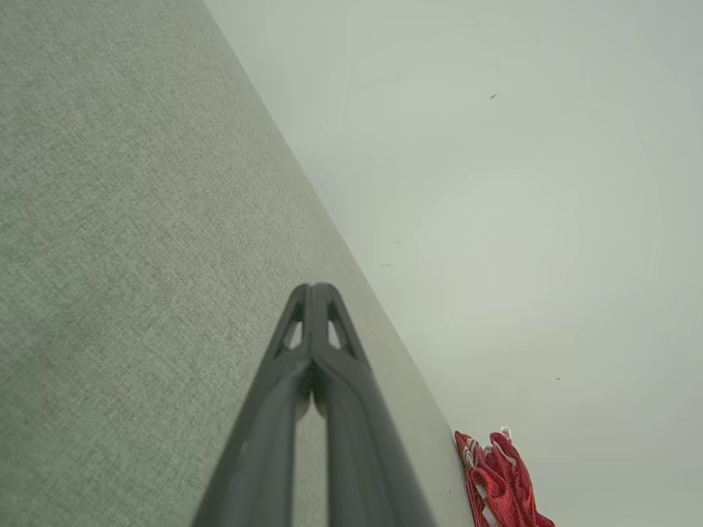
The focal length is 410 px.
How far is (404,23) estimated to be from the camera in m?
0.42

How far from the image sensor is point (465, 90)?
1.477ft

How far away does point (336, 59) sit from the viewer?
17.24 inches

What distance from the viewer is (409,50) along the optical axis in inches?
16.76

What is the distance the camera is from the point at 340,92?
0.46 m

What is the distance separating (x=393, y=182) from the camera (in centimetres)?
52.3

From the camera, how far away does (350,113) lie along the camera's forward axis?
0.47 meters

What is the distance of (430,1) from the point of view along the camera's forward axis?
0.42 meters

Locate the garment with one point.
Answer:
[508, 503]
